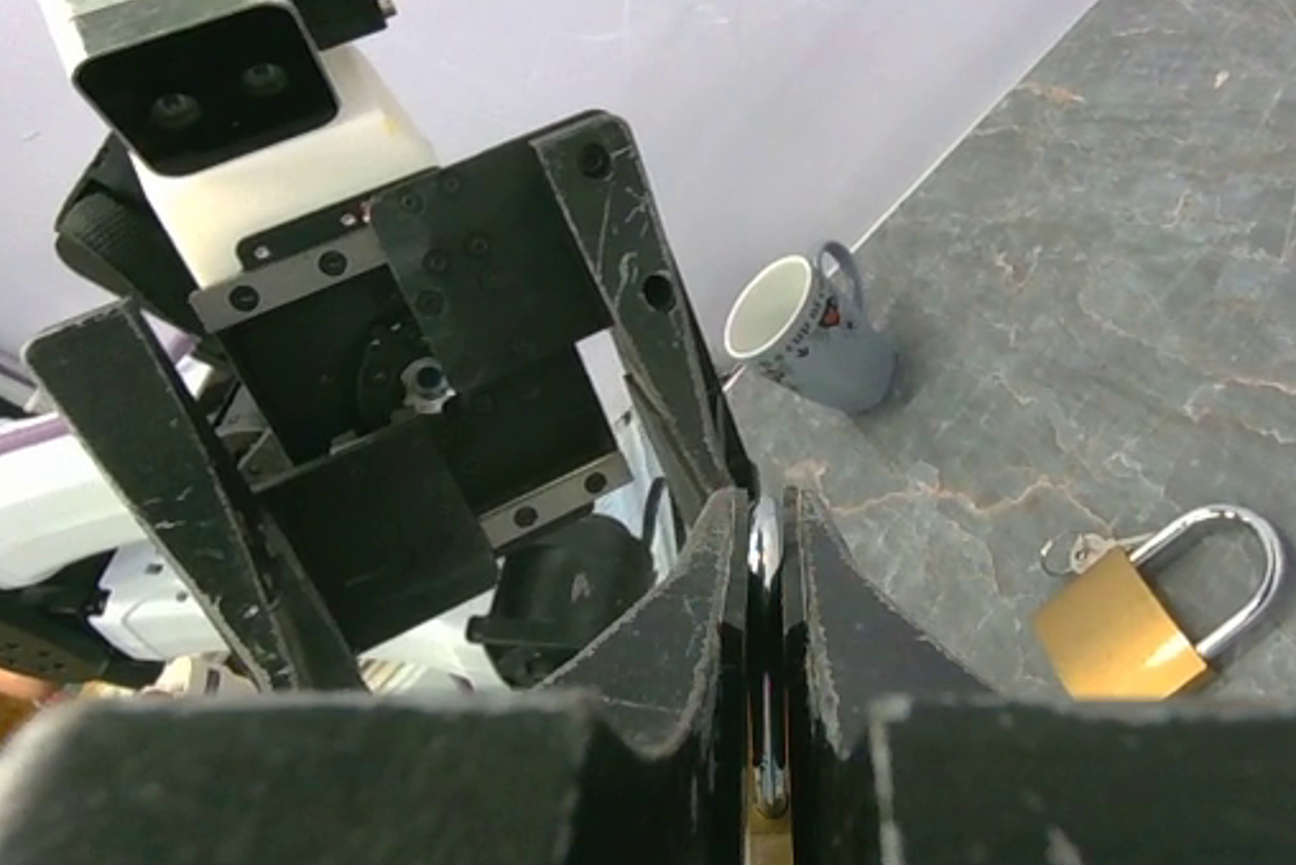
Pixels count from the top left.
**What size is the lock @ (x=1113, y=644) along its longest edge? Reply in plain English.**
I'd say 9.8 centimetres.

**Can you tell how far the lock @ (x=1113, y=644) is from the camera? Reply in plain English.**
Its depth is about 38.8 centimetres.

